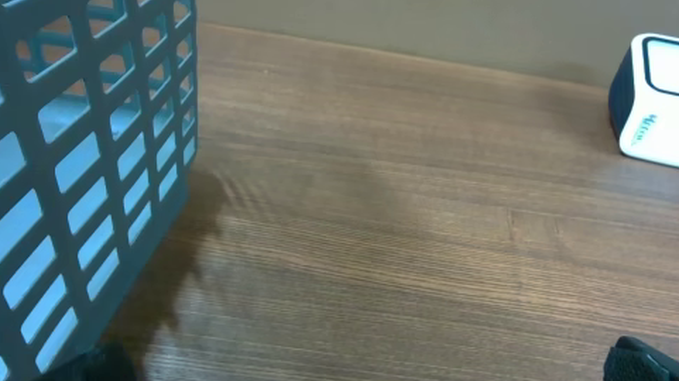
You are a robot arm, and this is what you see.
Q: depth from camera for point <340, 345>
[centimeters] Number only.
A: 26
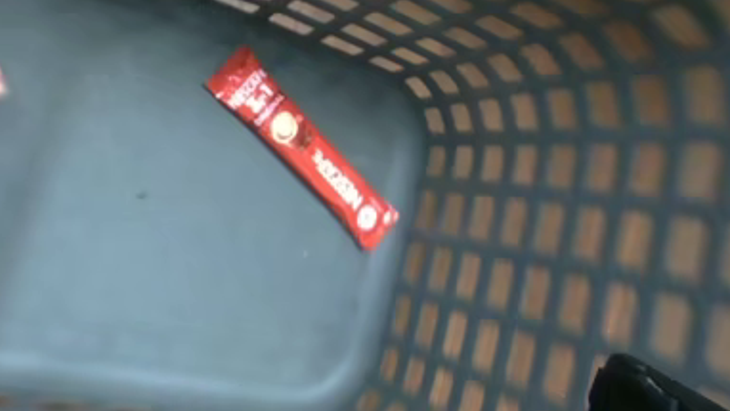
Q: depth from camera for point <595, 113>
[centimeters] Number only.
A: 33
